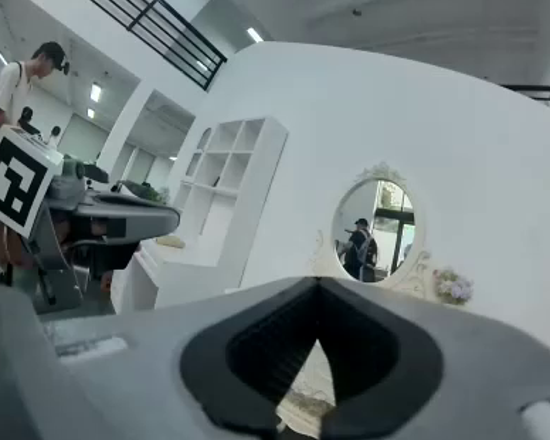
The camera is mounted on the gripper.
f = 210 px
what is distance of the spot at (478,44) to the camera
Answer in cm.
Around 209.7 cm.
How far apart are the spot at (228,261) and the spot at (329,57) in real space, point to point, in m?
About 2.033 m.
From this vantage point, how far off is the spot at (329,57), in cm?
164.4 cm, roughly.
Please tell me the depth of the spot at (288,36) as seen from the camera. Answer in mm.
The camera is 3752 mm from the spot at (288,36).
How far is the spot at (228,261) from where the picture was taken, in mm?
The spot at (228,261) sits about 1542 mm away.
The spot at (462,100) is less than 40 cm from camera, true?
No
